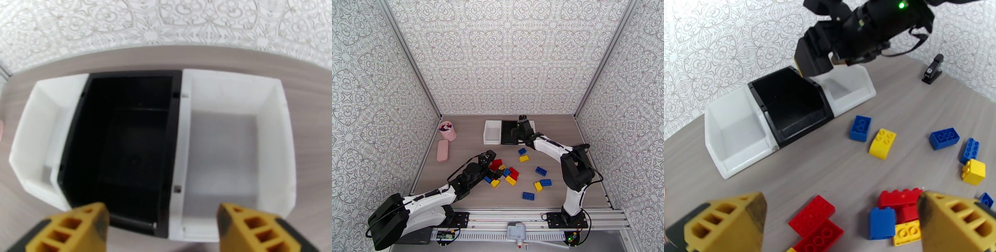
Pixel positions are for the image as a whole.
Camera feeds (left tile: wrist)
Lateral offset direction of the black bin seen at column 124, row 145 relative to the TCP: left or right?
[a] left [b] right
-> a
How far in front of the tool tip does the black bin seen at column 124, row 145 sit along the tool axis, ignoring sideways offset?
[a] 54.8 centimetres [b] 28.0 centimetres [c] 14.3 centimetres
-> c
